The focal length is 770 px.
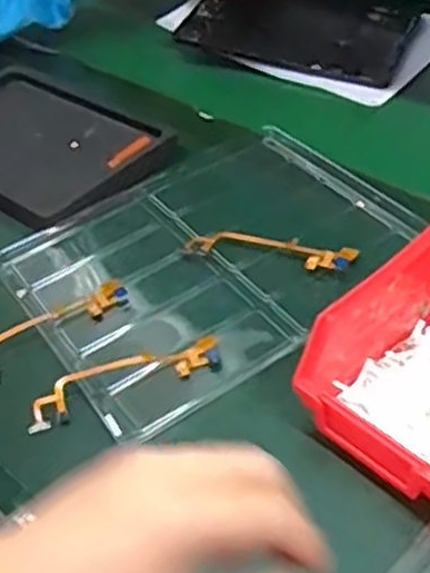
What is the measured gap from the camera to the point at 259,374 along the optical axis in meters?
0.49

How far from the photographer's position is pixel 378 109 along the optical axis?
2.441 ft

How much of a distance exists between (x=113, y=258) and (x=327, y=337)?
215mm

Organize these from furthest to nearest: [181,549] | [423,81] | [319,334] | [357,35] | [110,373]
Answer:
1. [423,81]
2. [357,35]
3. [110,373]
4. [319,334]
5. [181,549]

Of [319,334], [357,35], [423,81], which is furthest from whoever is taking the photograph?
[423,81]

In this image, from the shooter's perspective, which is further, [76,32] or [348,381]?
[76,32]

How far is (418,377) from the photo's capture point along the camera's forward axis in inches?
18.06

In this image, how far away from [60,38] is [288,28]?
0.916 feet

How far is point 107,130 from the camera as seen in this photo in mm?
728

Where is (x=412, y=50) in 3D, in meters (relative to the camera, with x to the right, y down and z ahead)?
(0.211, -0.252, 0.820)

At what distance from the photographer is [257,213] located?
0.60m

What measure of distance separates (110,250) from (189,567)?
0.36 metres

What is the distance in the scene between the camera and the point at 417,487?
395 mm

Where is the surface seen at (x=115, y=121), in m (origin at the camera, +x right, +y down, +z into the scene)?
(-0.098, -0.161, 0.742)

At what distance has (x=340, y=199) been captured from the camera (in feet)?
1.99

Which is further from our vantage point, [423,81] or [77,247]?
[423,81]

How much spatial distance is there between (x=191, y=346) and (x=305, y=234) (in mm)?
133

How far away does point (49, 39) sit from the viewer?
3.041 ft

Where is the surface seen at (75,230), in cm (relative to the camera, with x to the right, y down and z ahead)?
(-11.4, -4.6, 62.2)

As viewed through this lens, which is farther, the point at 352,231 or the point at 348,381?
the point at 352,231

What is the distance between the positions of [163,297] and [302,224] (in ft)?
0.41

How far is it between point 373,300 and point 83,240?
0.27 m

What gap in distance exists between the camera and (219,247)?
583 mm
